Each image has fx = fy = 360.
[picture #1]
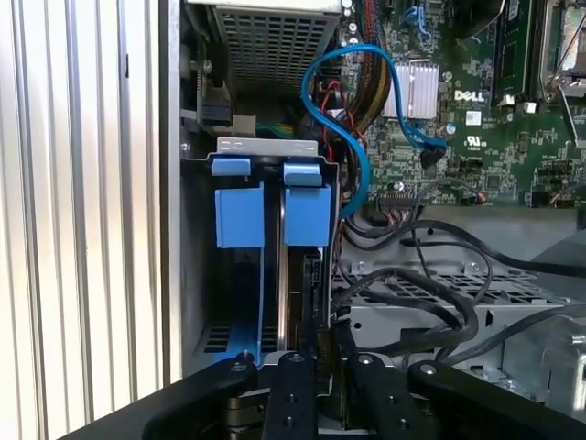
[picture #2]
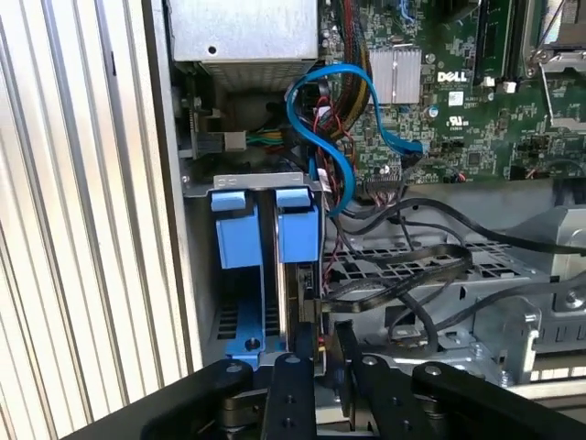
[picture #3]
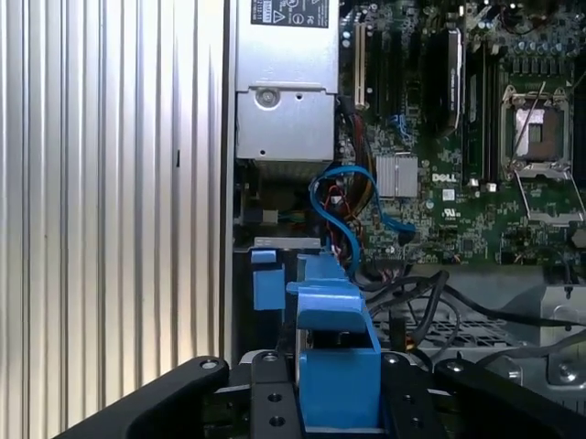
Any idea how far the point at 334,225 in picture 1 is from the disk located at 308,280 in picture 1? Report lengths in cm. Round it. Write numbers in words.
Three centimetres.
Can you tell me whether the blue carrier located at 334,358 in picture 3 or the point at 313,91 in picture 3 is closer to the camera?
The blue carrier located at 334,358 in picture 3.
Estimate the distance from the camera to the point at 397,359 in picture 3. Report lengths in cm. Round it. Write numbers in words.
Eleven centimetres.
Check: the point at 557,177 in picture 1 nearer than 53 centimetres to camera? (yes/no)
Yes.
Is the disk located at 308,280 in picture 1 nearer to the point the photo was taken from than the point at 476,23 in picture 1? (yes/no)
Yes.
